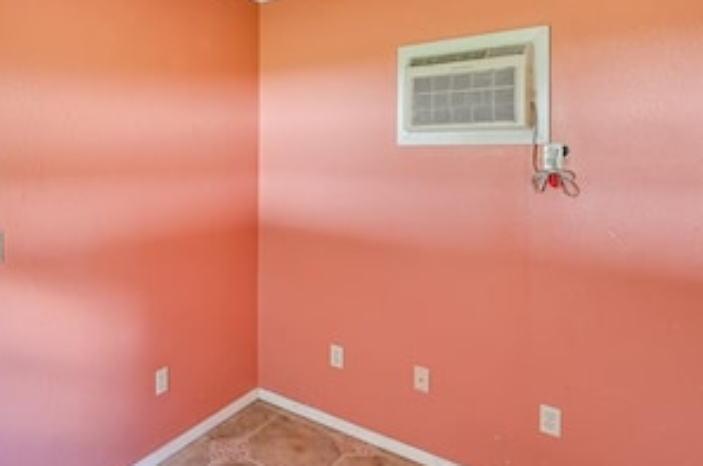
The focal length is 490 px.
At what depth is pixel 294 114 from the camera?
2639mm

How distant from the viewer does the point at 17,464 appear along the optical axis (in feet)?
5.51

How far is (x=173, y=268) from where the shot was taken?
7.50 feet

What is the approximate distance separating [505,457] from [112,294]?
1750mm

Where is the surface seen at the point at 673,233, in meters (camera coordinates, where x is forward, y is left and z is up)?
(2.04, -1.03, 0.04)

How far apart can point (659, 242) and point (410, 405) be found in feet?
4.01

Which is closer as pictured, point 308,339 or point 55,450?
point 55,450

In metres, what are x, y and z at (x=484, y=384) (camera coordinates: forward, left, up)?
(2.41, -0.48, -0.59)

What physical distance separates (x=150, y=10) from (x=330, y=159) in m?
1.16

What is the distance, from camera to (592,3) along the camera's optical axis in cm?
199

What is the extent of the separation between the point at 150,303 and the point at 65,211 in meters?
0.65

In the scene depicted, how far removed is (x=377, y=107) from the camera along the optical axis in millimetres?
2419

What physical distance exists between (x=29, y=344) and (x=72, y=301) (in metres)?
0.21

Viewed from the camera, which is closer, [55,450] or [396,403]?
[55,450]

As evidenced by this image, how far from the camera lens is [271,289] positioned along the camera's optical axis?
287cm

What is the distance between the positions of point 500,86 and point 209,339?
71.5 inches

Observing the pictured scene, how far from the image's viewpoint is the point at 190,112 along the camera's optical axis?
2.25 metres

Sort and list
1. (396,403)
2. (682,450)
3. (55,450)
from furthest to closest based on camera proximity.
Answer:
(396,403)
(682,450)
(55,450)

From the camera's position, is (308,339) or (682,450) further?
(308,339)

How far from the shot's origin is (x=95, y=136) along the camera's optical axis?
5.83 ft

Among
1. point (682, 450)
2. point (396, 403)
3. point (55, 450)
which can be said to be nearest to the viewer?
point (55, 450)

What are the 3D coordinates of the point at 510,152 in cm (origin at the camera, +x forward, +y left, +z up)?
(219, -58, 36)

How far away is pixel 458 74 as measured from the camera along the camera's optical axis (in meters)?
2.18
